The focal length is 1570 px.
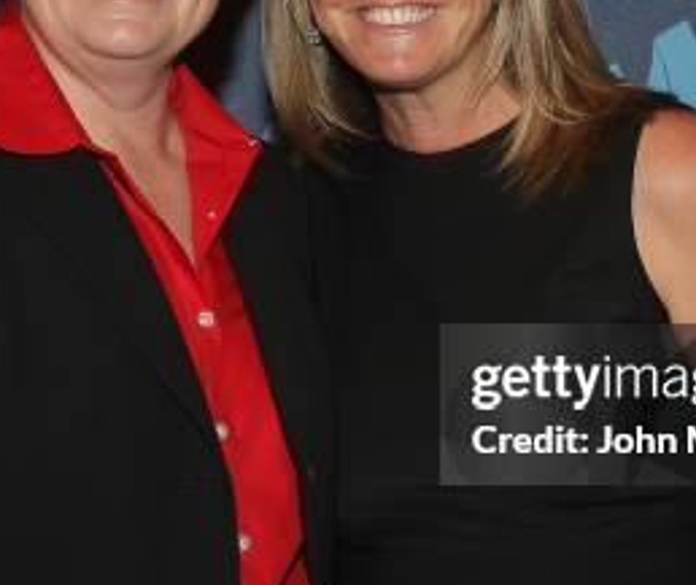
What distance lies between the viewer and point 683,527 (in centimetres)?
156

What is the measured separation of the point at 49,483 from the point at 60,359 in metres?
0.10

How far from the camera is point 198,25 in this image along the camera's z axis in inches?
58.7

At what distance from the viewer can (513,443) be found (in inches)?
59.8

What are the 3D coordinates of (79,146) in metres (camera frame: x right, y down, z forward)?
(-0.23, -0.13, 1.36)

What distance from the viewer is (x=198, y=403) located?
1.32 m

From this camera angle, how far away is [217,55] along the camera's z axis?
228 cm

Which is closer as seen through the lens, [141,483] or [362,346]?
[141,483]

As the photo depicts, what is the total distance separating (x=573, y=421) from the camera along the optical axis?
5.03ft

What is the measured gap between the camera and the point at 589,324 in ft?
5.00

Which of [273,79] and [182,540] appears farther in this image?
[273,79]

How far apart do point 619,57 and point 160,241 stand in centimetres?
104

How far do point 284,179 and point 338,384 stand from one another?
0.23m

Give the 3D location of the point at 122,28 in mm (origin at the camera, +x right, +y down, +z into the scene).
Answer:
(-207, -243, 1424)

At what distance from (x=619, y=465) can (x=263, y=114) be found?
941 mm

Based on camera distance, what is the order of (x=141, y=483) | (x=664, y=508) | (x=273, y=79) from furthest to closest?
(x=273, y=79), (x=664, y=508), (x=141, y=483)

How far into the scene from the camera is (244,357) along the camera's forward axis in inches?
57.7

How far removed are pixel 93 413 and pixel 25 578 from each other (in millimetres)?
144

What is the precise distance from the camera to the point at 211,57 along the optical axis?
228 centimetres

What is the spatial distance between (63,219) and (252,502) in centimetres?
31

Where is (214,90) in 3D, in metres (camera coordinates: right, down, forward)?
(-0.20, -0.30, 2.28)

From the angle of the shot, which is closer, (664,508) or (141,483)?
(141,483)

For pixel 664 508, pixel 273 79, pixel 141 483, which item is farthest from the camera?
pixel 273 79
